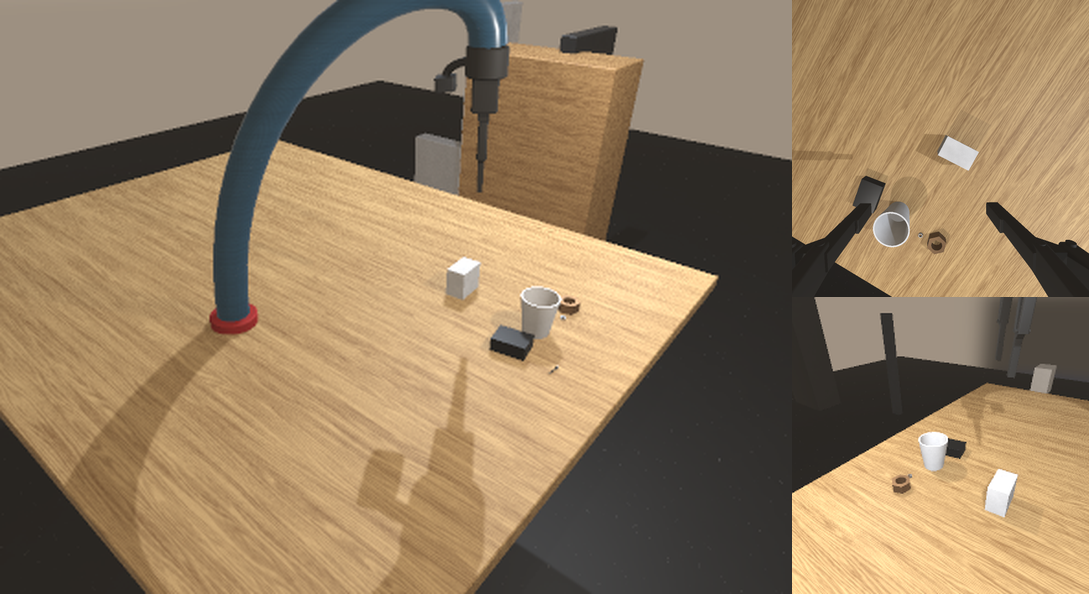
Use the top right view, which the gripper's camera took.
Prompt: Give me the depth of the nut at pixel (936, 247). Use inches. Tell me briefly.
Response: The nut at pixel (936, 247) appears at a camera distance of 17.1 in.

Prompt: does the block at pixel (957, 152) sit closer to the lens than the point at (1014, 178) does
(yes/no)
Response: yes

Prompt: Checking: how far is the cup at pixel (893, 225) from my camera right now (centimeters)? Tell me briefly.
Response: From the lens, the cup at pixel (893, 225) is about 41.2 cm away.

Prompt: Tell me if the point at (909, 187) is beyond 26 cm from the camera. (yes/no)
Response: yes

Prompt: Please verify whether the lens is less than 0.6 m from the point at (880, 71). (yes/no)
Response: yes

